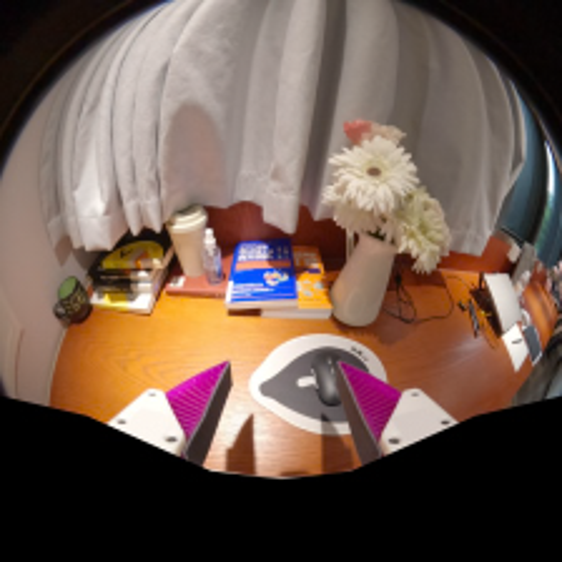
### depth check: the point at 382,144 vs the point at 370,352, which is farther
The point at 370,352.

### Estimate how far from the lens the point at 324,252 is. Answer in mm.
Approx. 617 millimetres.

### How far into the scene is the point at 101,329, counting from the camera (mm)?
Approx. 383 millimetres.

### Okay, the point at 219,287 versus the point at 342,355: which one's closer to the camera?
The point at 342,355.

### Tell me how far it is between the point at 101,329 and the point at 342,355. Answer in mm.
Approx. 560 millimetres.

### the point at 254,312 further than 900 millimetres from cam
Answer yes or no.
No.

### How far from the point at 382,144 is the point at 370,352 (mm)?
Approx. 383 millimetres.

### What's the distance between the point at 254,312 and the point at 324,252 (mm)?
Approx. 276 millimetres.

